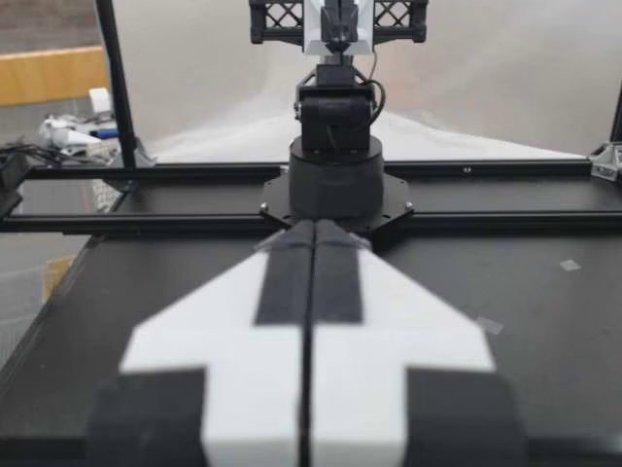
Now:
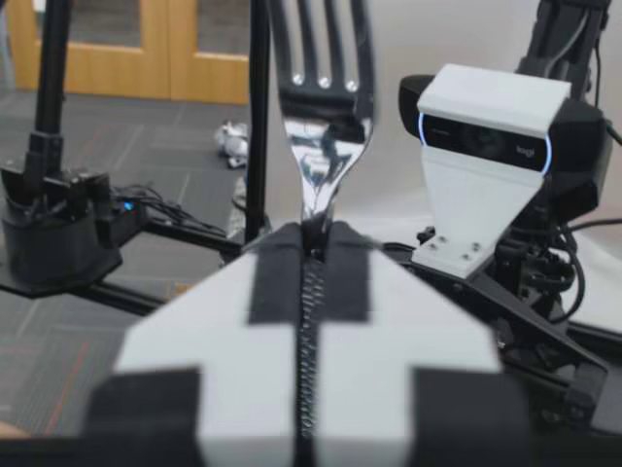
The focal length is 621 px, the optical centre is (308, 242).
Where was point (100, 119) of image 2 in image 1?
out of view
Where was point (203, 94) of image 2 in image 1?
[13, 97]
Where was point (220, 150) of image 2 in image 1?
[48, 145]
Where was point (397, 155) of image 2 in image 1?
[230, 69]
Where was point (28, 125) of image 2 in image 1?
out of view
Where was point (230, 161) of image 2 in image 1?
[62, 153]
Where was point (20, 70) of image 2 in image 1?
out of view
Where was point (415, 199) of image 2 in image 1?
[253, 106]
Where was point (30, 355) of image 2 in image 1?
out of view
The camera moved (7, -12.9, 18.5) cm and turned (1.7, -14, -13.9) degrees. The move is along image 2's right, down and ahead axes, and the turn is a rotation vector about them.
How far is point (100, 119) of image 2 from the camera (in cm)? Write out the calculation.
In image 1: out of view, so can't triangulate
Depth by eye: about 335.9 cm
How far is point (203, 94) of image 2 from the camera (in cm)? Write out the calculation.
In image 1: (13, 97)
Lens distortion: small
With the camera's turn undone = (13, 97) rotated by (-1.7, 14, 13.9) degrees = (219, 82)
Parallax in x = 219 - 203 = 16 px
Pixels from centre = 219 - 308 = -89 px
Depth = (focal length * move right - pixels from centre * move ahead) / parallax = (621 * 7 - (-89) * 18.5) / 16 = (4347 - (-1646.5)) / 16 = 5993.5 / 16 = 374.6 cm
